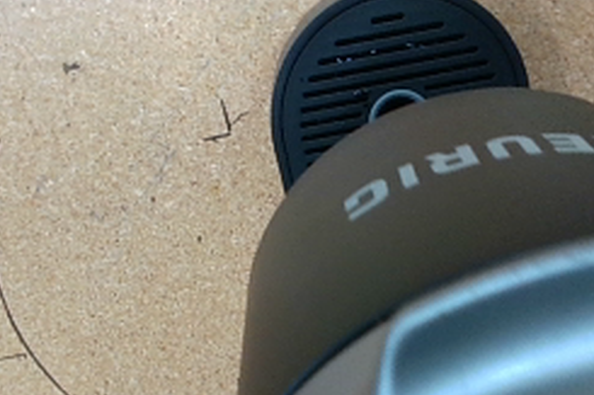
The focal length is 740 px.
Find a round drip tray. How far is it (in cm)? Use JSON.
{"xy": [396, 71], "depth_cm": 32.9}
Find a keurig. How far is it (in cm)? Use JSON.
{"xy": [466, 279], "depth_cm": 10.4}
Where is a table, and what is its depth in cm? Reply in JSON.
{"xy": [90, 255], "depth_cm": 39.6}
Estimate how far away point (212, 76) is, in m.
0.35
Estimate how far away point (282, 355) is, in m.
0.12
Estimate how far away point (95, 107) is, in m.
0.36
